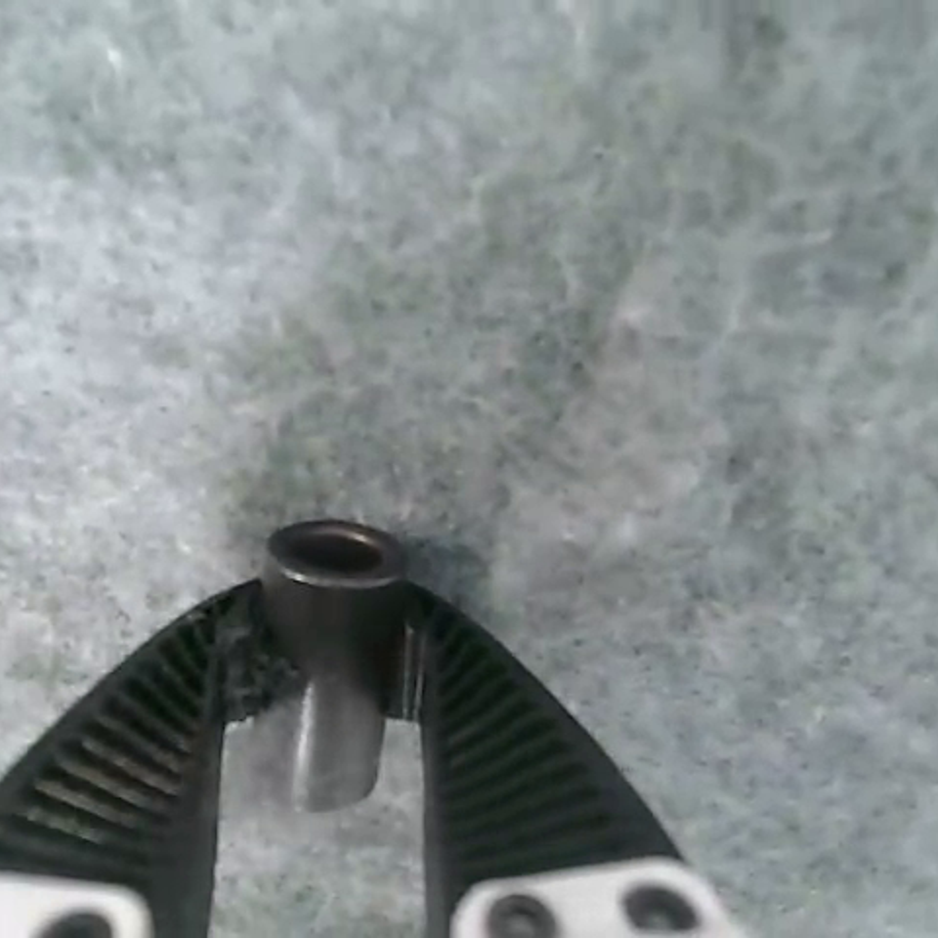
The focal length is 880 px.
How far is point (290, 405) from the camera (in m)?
0.11
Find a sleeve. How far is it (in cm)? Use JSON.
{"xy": [333, 571], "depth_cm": 10.6}
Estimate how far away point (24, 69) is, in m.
0.10
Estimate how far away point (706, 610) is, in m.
0.12
